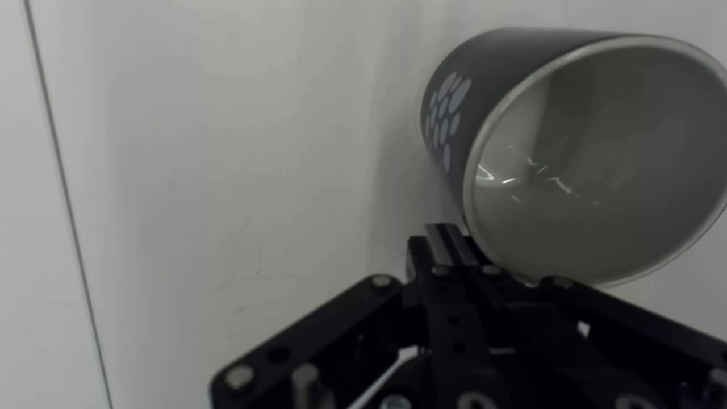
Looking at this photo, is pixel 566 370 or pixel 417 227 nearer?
pixel 566 370

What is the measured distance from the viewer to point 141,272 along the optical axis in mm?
257

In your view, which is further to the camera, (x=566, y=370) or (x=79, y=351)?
(x=79, y=351)

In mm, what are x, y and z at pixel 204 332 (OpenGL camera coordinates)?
(-107, -84, -276)

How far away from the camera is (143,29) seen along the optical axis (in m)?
0.20

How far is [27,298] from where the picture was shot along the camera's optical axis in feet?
0.86

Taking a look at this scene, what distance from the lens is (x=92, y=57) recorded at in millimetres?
206

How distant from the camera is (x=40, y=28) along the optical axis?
0.660 ft

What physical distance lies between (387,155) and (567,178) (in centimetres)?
9.2

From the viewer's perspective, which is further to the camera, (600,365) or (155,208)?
(155,208)

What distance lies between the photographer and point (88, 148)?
0.23m

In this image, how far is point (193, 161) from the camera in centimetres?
22.8

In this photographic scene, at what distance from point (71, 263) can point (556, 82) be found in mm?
292

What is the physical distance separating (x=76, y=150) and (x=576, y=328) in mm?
249

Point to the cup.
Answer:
(488,74)

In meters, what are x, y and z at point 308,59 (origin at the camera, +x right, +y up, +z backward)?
(-0.029, 0.073, -0.207)

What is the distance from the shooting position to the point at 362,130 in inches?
8.73

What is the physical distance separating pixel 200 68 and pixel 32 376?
0.826ft
